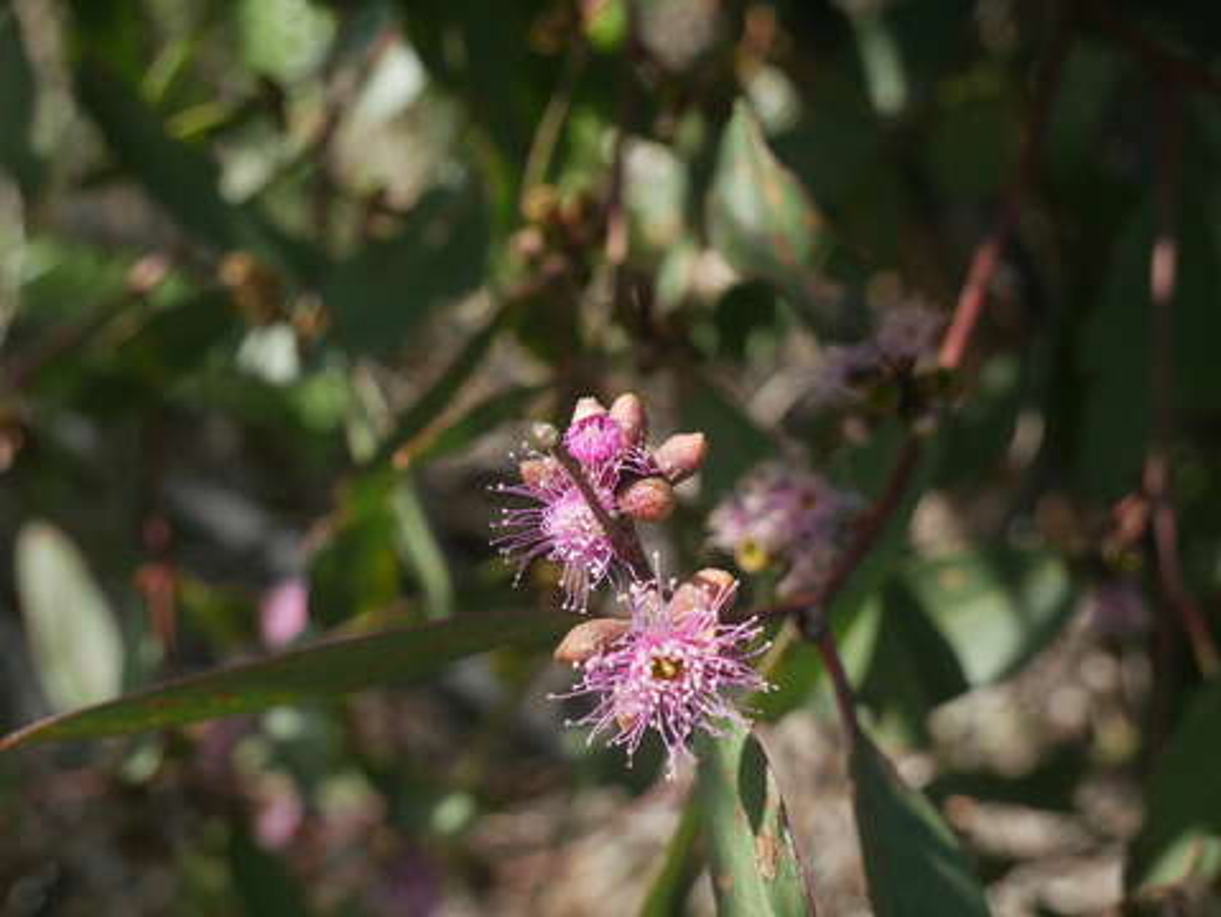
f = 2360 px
Operator: The pink flower at pixel (671, 671) is how far from the camera? Measure in mm. A rough figure will do. Tell me briefly.
Robot: The depth is 292 mm.
Operator: The twig at pixel (1008, 210) is how far from the camera? Measure in mm. A rough figure will do. Tell me briefly.
Robot: The depth is 388 mm.
Operator: The sunlit leaf at pixel (763, 212) is how far from the camera? Measure in mm. A rough figure will do. Tell me briefly.
Robot: The depth is 353 mm.
Operator: How far should the jaws open to grab the pink flower at pixel (671, 671)? Measure in mm. A rough figure will do. Tell me briefly.
Robot: Somewhere near 25 mm.
